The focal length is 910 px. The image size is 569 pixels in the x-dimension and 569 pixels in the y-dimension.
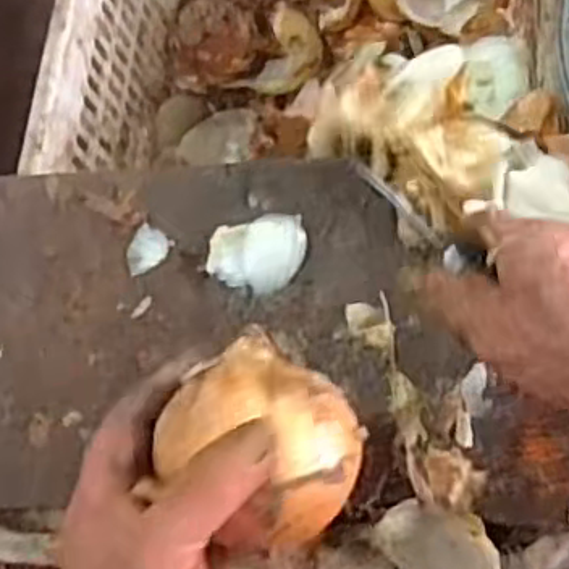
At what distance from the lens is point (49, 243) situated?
57.8 cm

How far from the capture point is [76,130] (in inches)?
26.06

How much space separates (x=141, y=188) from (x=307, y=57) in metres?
0.254

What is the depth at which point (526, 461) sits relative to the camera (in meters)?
0.502

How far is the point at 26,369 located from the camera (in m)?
0.562

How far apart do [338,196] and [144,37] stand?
0.312 meters

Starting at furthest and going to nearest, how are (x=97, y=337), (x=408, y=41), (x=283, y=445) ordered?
(x=408, y=41) → (x=97, y=337) → (x=283, y=445)

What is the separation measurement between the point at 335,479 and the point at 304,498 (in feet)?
0.053

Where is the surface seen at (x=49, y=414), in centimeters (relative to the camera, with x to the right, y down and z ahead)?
(-13.0, 7.0, 55.3)

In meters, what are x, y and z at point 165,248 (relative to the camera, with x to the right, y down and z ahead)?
(-0.071, -0.024, 0.568)

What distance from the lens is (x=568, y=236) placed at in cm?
42.4

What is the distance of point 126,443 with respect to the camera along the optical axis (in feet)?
1.377

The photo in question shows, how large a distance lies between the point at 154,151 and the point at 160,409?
41.9cm

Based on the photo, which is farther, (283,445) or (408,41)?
(408,41)

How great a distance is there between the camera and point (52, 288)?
572 mm

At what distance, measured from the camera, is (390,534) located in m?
0.501

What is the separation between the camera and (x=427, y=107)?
0.527 m

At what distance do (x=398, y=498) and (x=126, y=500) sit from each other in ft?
0.537

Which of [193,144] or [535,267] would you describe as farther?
[193,144]

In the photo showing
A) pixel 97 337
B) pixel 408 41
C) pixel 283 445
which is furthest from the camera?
pixel 408 41

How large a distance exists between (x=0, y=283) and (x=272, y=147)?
249 mm

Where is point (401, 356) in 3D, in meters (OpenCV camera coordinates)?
(0.067, 0.040, 0.526)
